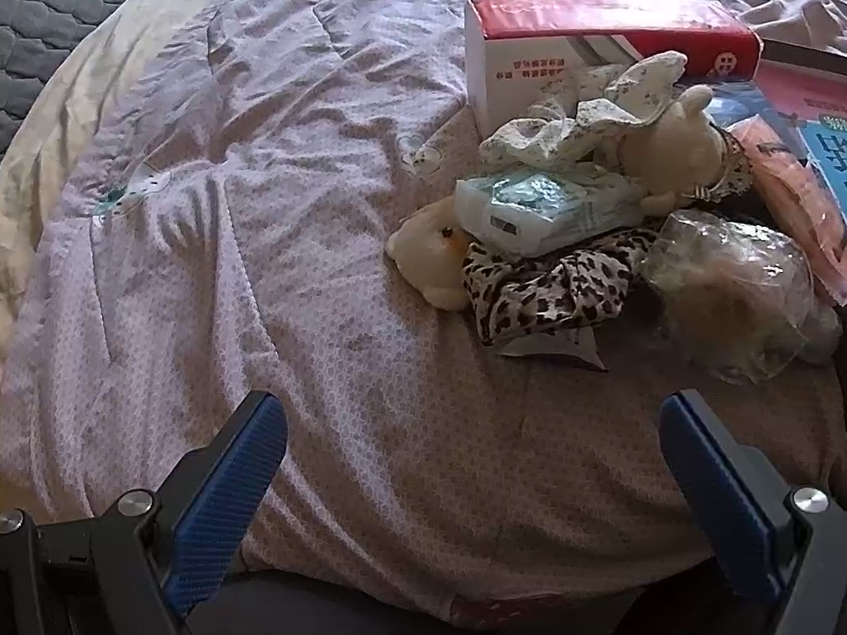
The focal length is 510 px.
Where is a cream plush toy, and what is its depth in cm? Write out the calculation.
Position in the image: (429, 246)
Edges: (414, 213), (460, 310)
Size in the image = √((460 - 414)² + (310 - 213)²) = 107 px
Actual size ≈ 5.4 cm
Depth = focal length · actual size / size in the image = 510 · 5.4 / 107 = 25.7 cm
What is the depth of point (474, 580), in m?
0.18
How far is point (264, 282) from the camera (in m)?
0.24
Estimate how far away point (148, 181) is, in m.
0.29
